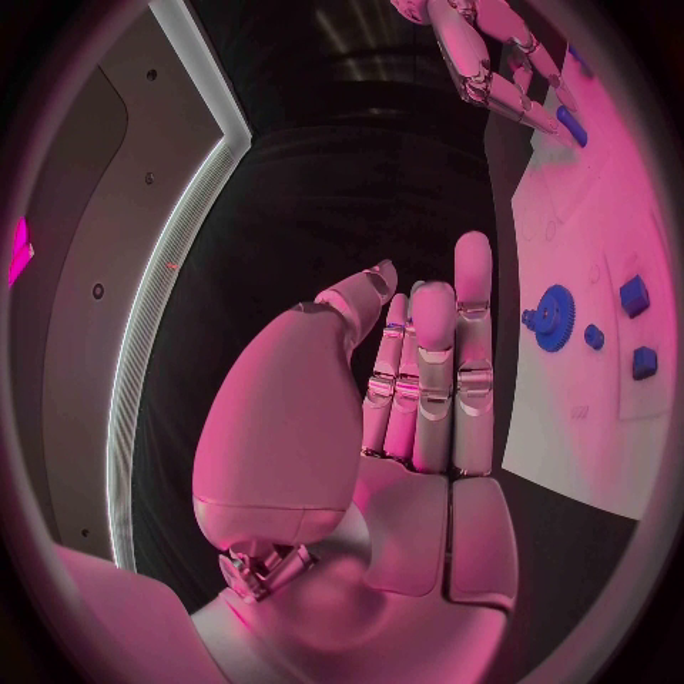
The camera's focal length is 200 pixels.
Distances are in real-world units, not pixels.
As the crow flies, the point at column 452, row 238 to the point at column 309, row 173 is 0.764 metres.
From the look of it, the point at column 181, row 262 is 1.057 metres from the camera.
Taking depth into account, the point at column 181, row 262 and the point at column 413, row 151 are 1.577 metres apart.
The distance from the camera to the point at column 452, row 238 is 0.579 metres.
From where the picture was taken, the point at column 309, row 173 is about 0.867 metres away.
